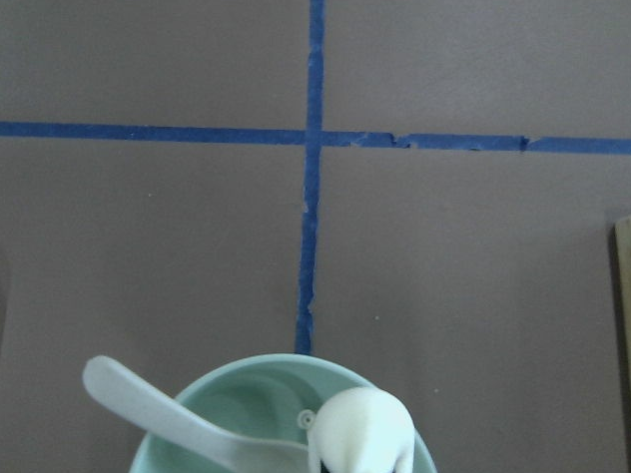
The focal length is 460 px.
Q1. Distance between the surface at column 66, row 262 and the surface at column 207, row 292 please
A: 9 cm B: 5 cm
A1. A

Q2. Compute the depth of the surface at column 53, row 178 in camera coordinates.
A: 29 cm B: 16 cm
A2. A

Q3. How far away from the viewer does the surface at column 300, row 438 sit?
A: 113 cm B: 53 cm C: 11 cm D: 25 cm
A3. D

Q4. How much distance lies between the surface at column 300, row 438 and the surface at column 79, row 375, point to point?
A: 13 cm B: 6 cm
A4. A

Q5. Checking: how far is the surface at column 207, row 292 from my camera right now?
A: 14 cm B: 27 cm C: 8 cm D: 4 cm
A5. B

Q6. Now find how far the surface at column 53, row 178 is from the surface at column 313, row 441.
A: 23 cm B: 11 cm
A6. A

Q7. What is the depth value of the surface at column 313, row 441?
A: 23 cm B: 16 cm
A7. B

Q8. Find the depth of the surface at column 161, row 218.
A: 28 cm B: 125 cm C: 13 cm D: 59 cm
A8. A

